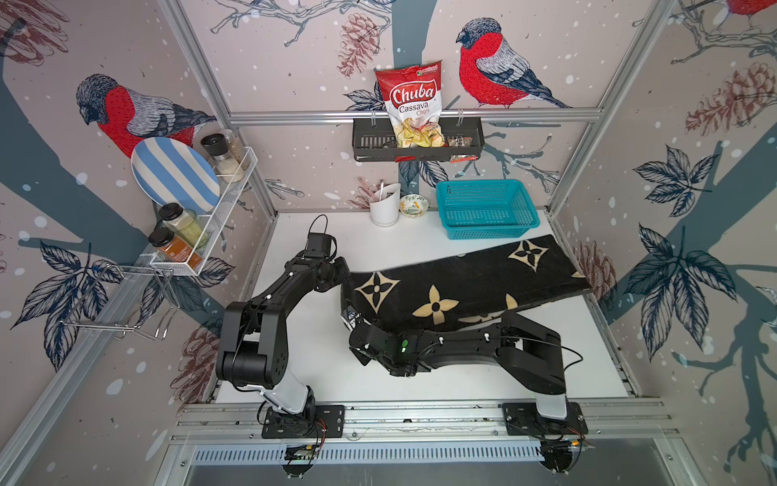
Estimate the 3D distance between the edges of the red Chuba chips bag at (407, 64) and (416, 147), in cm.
21.8
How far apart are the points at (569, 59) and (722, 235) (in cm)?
58.6
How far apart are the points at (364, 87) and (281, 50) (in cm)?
24.9
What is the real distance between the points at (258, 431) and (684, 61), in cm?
136.7
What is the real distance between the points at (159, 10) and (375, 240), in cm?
87.1
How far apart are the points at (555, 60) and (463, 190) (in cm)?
52.6
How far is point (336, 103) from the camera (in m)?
0.951
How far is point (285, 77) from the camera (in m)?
0.883
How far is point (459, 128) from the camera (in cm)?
93.6
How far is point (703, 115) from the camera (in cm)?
65.0
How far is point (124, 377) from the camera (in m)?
0.617
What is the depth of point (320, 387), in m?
0.809
